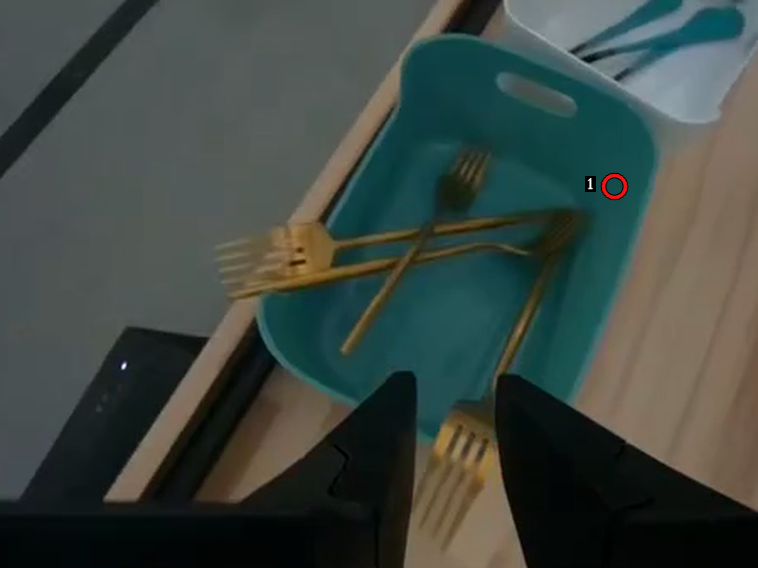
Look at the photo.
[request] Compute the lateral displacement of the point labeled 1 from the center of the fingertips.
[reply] 10.1cm right
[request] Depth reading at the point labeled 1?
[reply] 30.9cm
